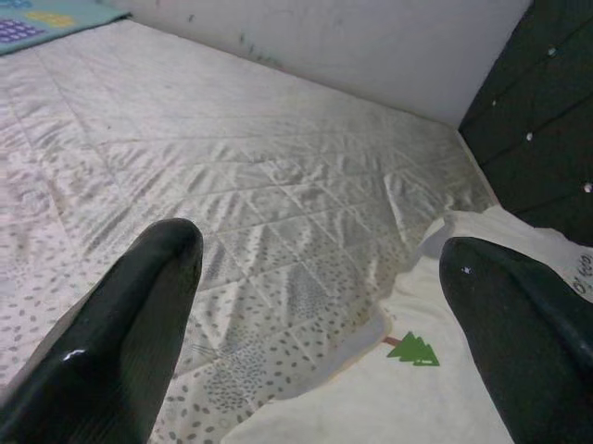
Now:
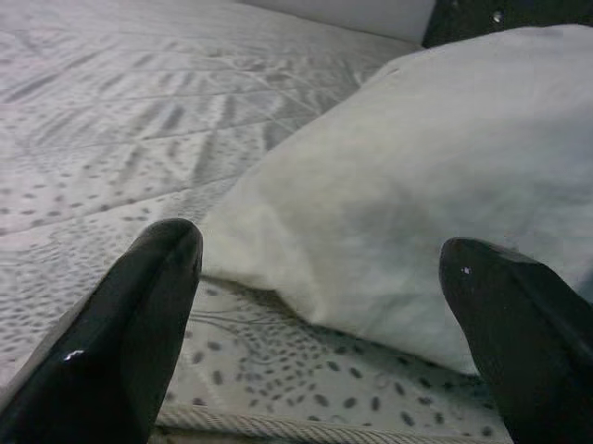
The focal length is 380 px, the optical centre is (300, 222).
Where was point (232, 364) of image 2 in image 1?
out of view
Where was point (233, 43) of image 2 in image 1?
[277, 142]
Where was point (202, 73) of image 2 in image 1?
[245, 194]
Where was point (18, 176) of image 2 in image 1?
hidden
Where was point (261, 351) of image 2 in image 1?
out of view
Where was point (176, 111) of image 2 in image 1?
[218, 253]
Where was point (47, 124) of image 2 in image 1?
hidden
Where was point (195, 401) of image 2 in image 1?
out of view
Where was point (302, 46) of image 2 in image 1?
[340, 141]
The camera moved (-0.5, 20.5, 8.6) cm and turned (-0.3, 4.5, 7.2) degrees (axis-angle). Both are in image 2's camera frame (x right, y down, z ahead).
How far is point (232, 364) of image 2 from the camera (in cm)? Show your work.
Match in image 1: out of view, so can't triangulate
Depth ≈ 22.4 cm
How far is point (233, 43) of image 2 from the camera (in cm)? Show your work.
Match in image 1: (277, 142)
Lens distortion: small
With the camera's turn undone = (277, 142) rotated by (0.3, -4.5, -7.2) degrees = (237, 145)
Shift in y = 145 - 43 = 102 px
Pixels from centre = 145 - 222 = -77 px
Depth = (focal length · move down - pixels from centre · move ahead) / shift = (380 · 20.5 - (-77) · 8.6) / 102 = (7790 - (-662.2)) / 102 = 8452.2 / 102 = 82.9 cm
